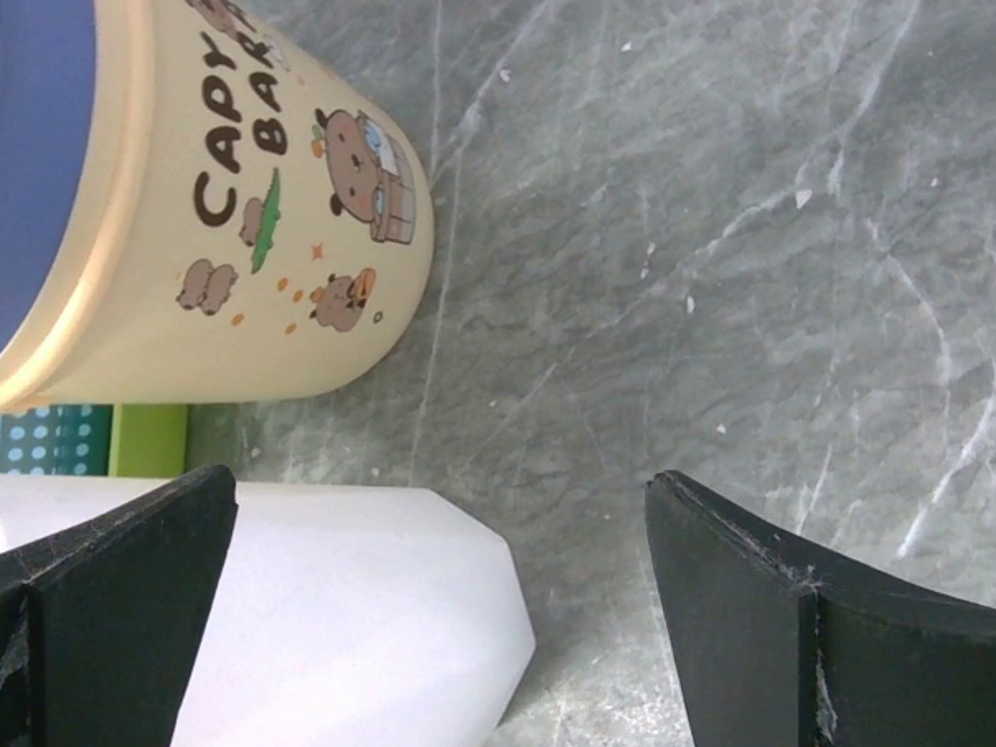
gripper tip distance to the bucket at [91, 205] = 175 mm
